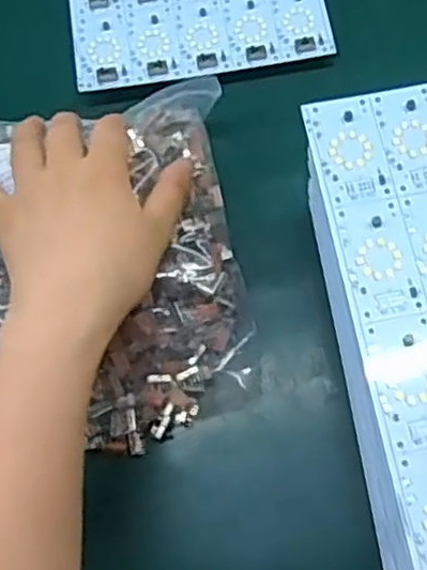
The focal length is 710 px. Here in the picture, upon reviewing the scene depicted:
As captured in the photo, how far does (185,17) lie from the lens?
0.487 meters

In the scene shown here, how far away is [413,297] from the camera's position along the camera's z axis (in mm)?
314

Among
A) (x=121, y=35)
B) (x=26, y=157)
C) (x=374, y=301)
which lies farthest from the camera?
(x=121, y=35)

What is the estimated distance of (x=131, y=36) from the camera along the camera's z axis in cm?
48.4

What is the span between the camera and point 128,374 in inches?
15.54

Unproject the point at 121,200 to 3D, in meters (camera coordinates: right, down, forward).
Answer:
(-0.045, -0.041, 0.372)

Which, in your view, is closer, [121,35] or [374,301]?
[374,301]

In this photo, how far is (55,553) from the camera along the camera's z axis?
12.30 inches

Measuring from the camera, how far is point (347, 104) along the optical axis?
1.174 feet

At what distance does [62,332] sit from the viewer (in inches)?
12.68

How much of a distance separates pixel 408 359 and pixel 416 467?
0.155ft

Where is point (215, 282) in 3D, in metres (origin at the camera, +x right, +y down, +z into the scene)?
(0.002, 0.000, 0.396)

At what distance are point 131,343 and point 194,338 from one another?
3.4 centimetres

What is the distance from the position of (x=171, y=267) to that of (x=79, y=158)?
0.073m

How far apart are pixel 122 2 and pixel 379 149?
23.5cm

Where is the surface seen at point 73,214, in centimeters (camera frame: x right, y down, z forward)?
(-6.6, -3.3, 35.9)

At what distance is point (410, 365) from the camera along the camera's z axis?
30.0 cm

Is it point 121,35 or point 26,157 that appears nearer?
point 26,157

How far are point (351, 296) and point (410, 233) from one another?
43mm

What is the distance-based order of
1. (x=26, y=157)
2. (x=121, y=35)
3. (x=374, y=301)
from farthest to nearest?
(x=121, y=35) → (x=26, y=157) → (x=374, y=301)

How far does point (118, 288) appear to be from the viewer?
0.347 meters

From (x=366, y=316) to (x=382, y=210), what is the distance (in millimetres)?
55
